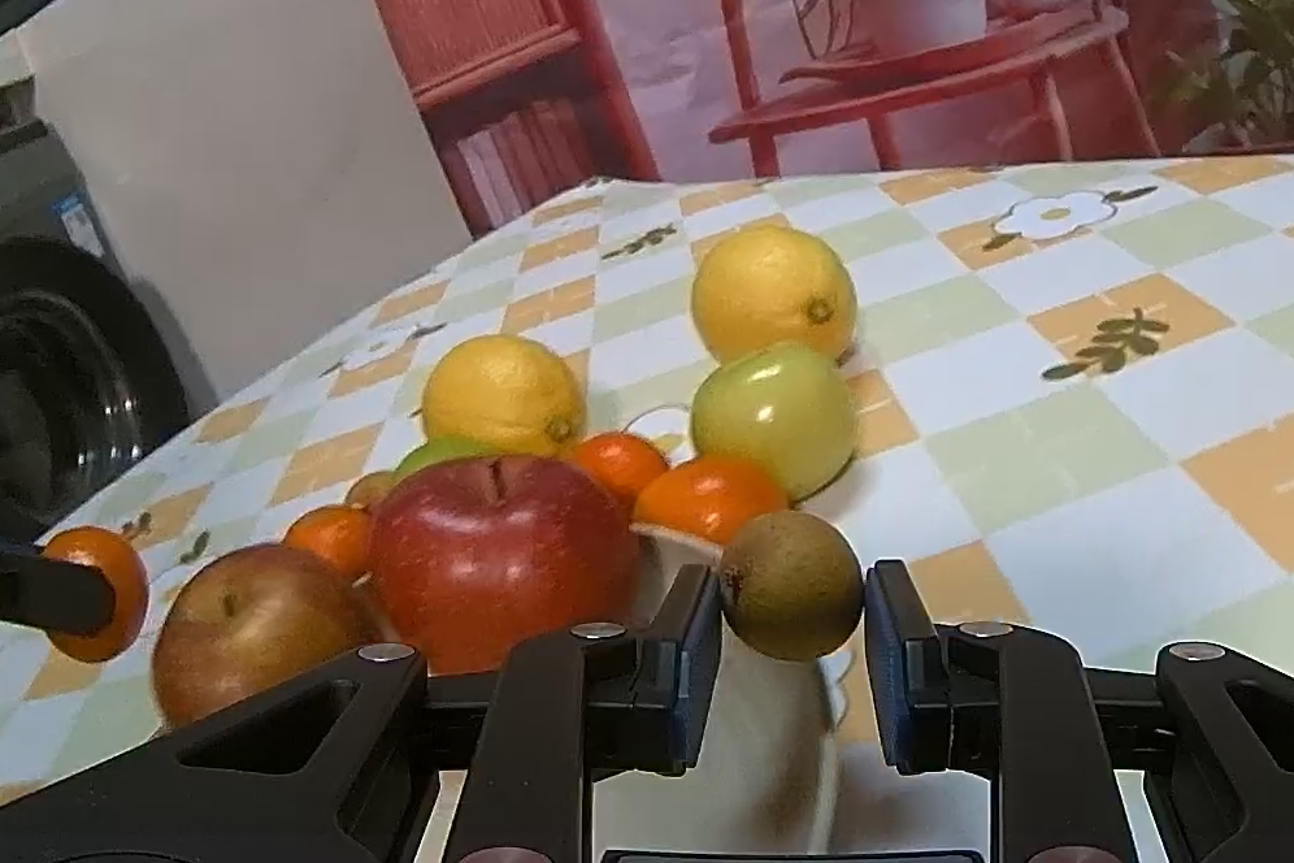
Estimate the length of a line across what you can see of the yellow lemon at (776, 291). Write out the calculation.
True size ≈ 5.8 cm
Edges: (691, 295), (853, 289)
Size in the image = √((853 - 691)² + (295 - 289)²) = 162 px
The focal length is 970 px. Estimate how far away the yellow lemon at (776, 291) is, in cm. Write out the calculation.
Depth = focal length · true size / size in the image = 970 · 5.8 / 162 = 34.7 cm
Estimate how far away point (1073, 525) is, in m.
0.235
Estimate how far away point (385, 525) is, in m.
0.210
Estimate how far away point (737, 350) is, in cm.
33.5
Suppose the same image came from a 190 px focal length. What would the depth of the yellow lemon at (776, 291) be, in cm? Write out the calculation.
Depth = focal length · true size / size in the image = 190 · 5.8 / 162 = 6.8 cm
